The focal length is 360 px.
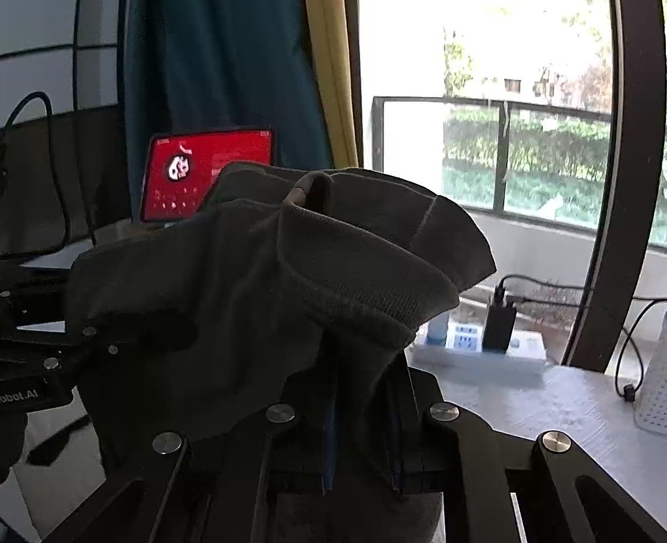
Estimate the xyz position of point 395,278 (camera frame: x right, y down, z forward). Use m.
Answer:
(0.016, 0.002, 0.095)

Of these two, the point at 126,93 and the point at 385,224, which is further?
the point at 126,93

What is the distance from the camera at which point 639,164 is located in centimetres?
32.2

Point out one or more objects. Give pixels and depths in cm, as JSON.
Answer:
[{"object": "white textured tablecloth", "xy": [588, 413], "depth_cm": 34.6}, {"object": "ribbed hem", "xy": [363, 283], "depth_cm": 9.7}]

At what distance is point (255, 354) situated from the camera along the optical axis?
0.13 m

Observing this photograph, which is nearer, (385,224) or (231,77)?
(385,224)

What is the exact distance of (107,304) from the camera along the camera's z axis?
0.15 m

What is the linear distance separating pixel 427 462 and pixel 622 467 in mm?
390

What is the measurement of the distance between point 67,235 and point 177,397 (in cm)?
62.9

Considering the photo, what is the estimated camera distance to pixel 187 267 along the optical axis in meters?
0.15

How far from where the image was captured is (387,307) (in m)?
0.09

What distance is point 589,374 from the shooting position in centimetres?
40.9

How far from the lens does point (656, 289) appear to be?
133.1 cm

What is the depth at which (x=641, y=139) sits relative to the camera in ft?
1.01

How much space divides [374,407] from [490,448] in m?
0.04

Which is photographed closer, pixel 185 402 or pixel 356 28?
pixel 185 402

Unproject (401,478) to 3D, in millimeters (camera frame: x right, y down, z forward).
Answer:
(14, 44, 67)
